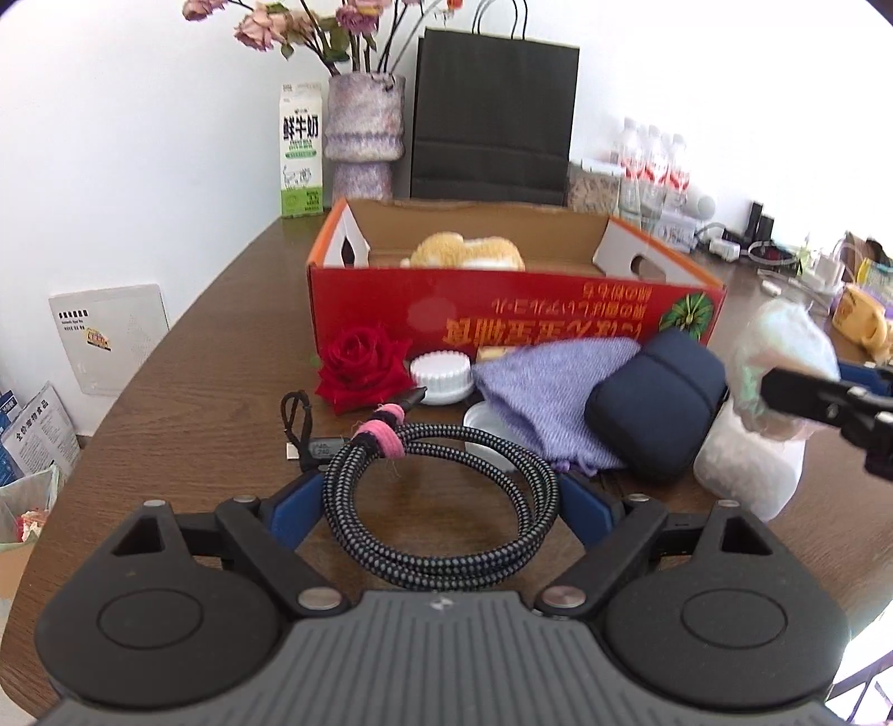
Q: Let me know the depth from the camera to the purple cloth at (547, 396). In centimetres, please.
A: 22.8 centimetres
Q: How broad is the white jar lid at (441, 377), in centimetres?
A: 3.3 centimetres
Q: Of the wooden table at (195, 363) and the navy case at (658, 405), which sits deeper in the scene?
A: The wooden table
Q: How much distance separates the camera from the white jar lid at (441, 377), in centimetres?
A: 24.2 centimetres
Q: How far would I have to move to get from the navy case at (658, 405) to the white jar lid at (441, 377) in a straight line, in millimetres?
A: 127 millimetres
